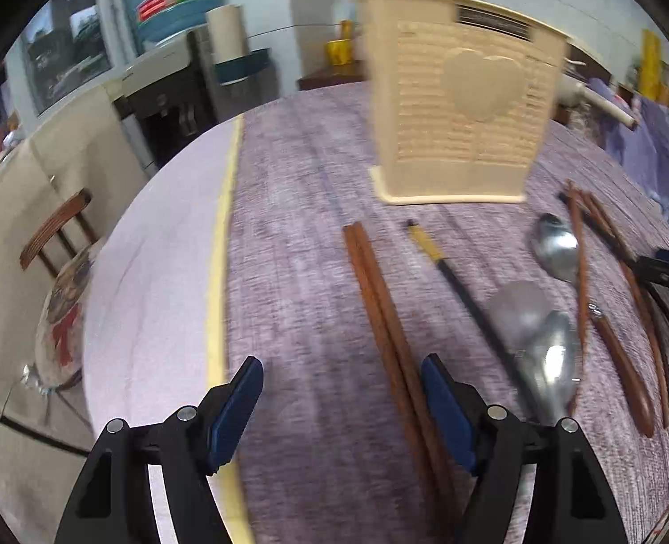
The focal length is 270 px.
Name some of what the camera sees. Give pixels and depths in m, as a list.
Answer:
- steel spoon (550, 359): 0.095 m
- gold-banded black chopstick (443, 265): 0.152 m

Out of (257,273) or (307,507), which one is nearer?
(307,507)

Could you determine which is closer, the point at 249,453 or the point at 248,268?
the point at 249,453

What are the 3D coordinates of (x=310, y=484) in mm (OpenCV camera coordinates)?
(-11, 90, 90)

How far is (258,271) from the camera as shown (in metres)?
0.17

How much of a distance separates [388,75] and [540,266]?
154mm

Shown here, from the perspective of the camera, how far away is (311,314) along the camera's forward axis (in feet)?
0.48

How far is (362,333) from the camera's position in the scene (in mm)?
135

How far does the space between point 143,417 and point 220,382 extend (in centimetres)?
5.9

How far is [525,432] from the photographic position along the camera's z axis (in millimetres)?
57

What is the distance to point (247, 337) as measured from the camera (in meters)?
0.14

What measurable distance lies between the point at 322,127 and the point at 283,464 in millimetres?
348

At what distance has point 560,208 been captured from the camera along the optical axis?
7.17 inches

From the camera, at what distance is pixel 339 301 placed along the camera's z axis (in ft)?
0.49

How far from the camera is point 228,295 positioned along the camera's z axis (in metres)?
0.16

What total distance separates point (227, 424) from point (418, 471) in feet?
0.26

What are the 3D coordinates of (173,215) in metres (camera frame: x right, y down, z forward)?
(-0.158, -0.057, 0.232)

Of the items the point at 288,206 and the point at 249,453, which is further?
the point at 288,206
